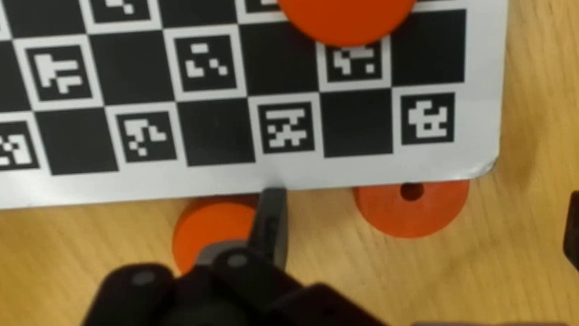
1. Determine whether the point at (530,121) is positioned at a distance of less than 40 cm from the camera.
Yes
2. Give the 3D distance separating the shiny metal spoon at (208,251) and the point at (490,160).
I don't see a shiny metal spoon.
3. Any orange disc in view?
Yes
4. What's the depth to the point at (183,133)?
15.2 cm
